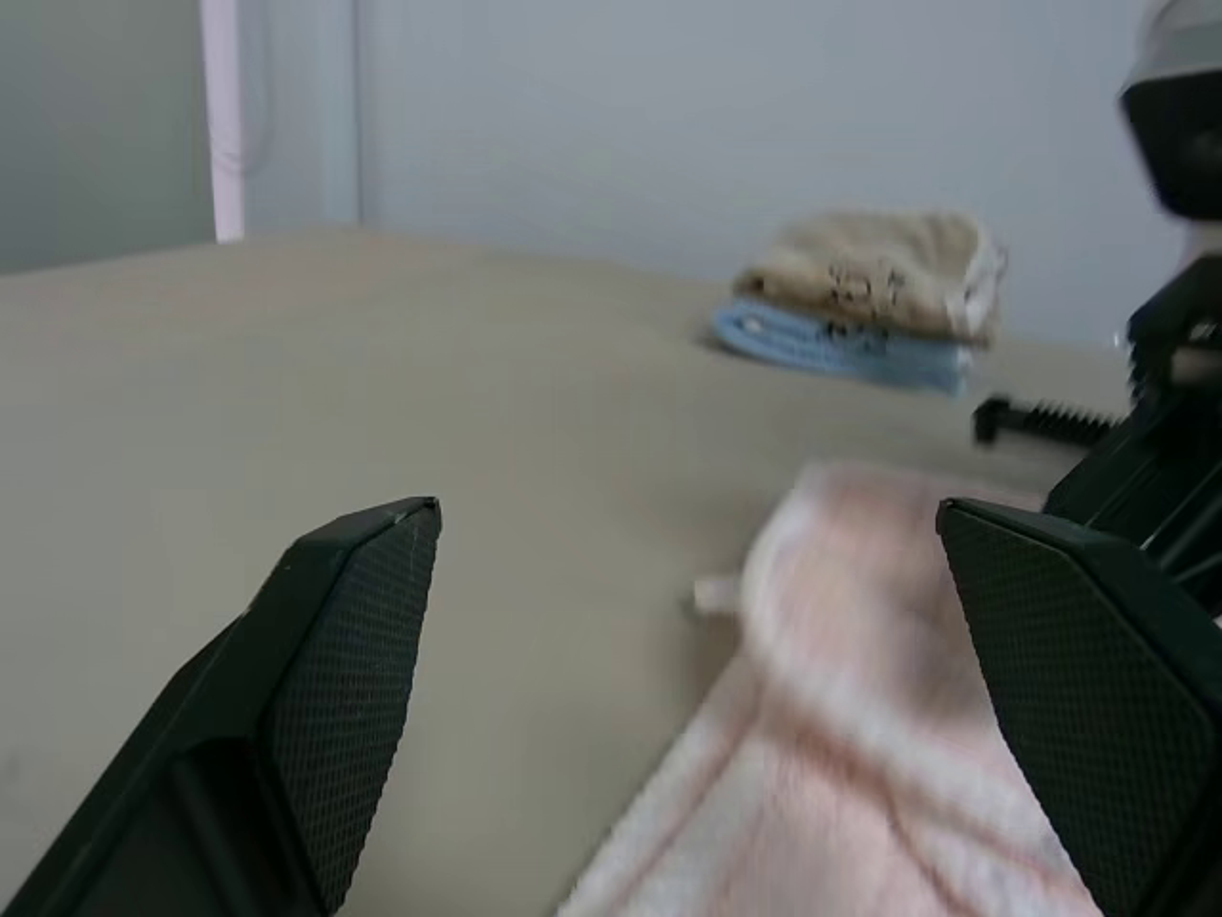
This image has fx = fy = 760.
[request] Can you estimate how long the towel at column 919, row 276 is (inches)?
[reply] Roughly 5.2 in.
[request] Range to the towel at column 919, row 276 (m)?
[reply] Roughly 0.427 m.
